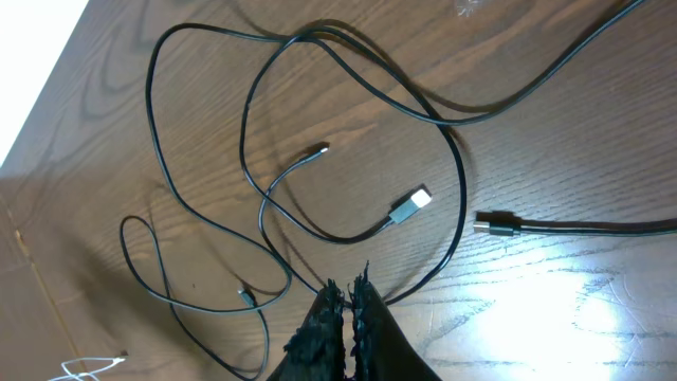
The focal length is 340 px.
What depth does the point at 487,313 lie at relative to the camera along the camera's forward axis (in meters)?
0.299

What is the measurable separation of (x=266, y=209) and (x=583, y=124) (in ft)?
1.012

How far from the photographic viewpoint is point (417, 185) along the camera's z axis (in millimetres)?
302

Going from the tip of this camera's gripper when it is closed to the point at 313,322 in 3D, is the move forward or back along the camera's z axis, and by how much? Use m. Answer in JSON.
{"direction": "back", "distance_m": 0.019}

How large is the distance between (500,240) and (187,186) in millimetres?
383

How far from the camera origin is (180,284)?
529 mm

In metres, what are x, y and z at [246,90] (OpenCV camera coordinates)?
(-0.095, -0.106, 0.370)

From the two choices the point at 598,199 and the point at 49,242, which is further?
the point at 49,242

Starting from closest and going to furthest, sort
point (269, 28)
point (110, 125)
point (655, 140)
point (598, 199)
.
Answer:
point (655, 140)
point (598, 199)
point (269, 28)
point (110, 125)

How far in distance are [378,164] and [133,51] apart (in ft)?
1.204

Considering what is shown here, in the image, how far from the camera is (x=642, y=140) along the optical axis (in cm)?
21.9

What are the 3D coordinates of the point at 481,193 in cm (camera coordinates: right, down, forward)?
(11.8, 0.3, 27.7)

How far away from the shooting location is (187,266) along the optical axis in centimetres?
50.8

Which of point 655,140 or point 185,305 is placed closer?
point 655,140

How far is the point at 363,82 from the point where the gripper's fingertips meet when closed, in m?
0.217

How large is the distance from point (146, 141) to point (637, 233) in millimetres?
544

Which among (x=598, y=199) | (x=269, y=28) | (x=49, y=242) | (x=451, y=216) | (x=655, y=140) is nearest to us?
(x=655, y=140)

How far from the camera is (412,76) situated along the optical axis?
0.281 metres

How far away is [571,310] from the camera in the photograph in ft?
0.870

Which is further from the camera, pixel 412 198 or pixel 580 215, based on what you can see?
pixel 412 198

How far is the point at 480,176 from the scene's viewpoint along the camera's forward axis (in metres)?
0.274

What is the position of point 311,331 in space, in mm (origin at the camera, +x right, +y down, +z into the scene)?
(-5, 30, 71)

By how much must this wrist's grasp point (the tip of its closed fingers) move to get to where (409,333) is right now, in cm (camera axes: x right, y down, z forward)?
(7.5, 11.1, 25.0)

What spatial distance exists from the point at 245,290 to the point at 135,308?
311 millimetres

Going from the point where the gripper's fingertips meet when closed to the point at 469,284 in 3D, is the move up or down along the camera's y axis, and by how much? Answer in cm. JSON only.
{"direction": "down", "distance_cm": 4.9}

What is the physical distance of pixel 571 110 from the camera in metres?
0.234

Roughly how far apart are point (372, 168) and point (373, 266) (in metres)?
0.100
